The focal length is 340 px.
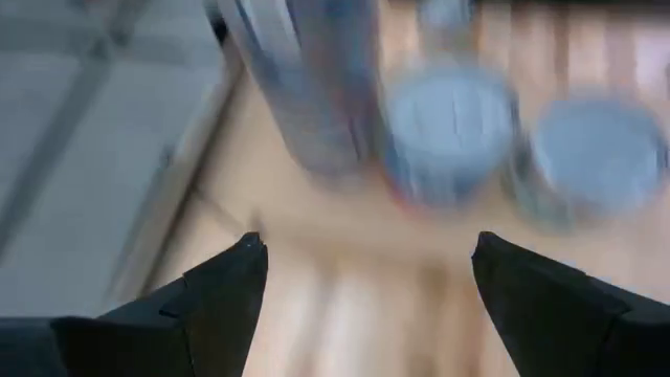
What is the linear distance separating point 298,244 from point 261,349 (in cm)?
8.7

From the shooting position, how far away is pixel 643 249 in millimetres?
260

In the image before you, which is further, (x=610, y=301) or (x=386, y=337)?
(x=386, y=337)

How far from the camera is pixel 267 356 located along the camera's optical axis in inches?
10.31

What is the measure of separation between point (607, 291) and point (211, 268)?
0.084 m

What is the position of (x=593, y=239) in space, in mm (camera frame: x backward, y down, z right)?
(-267, 38, 203)

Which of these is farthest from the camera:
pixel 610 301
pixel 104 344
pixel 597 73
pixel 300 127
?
pixel 597 73

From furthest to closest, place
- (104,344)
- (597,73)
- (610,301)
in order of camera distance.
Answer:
(597,73), (610,301), (104,344)

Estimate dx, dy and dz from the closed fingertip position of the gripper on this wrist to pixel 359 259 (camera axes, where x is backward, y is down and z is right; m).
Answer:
(-0.174, 0.037, 0.008)

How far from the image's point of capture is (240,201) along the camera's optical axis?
31.3cm

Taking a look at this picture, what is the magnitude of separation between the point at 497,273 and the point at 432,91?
0.648ft

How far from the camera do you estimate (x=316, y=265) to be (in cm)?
28.5

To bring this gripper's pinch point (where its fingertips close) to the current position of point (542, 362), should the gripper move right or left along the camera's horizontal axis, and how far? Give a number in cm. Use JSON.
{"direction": "right", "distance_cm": 3.6}

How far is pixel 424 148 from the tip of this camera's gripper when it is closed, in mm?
148

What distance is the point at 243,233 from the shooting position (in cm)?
30.1

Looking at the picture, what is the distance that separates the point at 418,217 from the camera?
29.0 centimetres

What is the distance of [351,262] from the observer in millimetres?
283

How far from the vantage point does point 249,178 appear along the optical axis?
321 millimetres

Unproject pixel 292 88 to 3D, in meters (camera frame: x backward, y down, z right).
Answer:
(-0.200, -0.061, -0.027)

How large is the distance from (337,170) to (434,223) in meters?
0.094

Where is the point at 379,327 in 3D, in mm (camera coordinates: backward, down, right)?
(-261, 105, 32)

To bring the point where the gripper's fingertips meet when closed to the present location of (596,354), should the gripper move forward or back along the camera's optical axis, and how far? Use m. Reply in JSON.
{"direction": "back", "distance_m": 0.048}

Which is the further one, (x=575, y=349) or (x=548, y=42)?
(x=548, y=42)

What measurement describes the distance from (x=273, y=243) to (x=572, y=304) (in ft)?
0.831

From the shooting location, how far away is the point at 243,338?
0.086 meters

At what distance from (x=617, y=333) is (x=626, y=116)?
0.845ft

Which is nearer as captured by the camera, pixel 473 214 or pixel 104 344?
pixel 104 344
